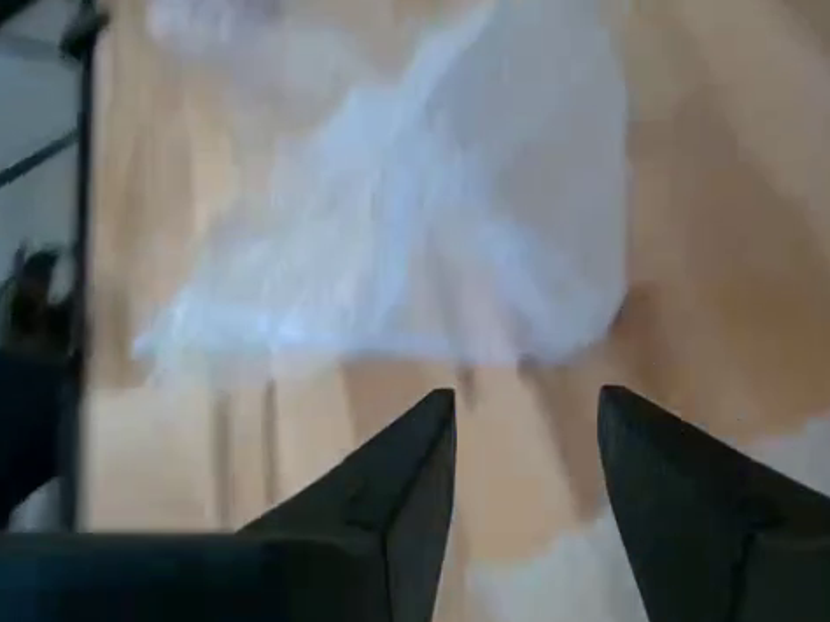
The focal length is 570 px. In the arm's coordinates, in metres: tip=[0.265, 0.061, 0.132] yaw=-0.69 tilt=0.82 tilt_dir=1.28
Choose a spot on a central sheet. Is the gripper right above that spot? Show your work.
Central sheet: at (512, 228)
Spot straight below the gripper: (638, 479)
Offset right in the image: about -0.051 m
Offset up in the image: about 0.124 m
Image right, in the arm's axes = (cos(yaw), sin(yaw)) = (cos(-0.69), sin(-0.69)) = (0.771, -0.637)
Image up, in the arm's axes = (-sin(yaw), cos(yaw)) = (0.637, 0.771)
Move = offset right * image right + offset up * image up = -0.051 * (0.771, -0.637) + 0.124 * (0.637, 0.771) = (0.040, 0.128) m
Target = tip + move = (0.265, 0.061) + (0.040, 0.128) = (0.305, 0.189) m
Length of the move = sqrt(0.040^2 + 0.128^2) = 0.134 m
Lined up (within 0.02 m)? 0.134 >= 0.02, so no
